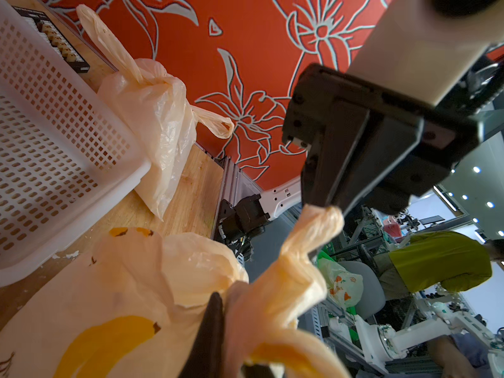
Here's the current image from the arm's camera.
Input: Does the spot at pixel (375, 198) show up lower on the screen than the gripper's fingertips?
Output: No.
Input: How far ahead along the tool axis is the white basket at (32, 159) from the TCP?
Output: About 0.254 m, forward only.
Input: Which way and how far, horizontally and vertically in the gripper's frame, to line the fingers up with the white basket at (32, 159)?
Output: It's 0.308 m left and 0.033 m down in the gripper's frame.
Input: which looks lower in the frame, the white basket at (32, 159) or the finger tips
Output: In the frame, the finger tips appear lower than the white basket at (32, 159).
